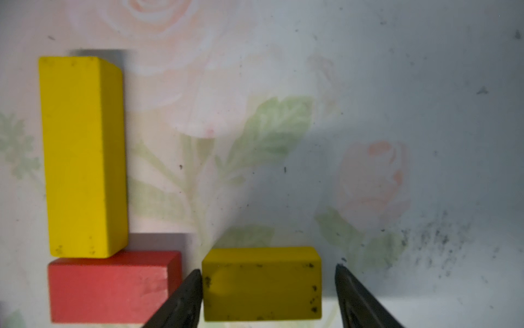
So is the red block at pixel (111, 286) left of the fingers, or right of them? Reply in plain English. Left, that's it.
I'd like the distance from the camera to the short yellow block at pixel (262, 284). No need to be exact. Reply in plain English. That's 9 cm.
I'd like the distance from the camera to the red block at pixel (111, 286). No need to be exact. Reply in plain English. That's 9 cm.
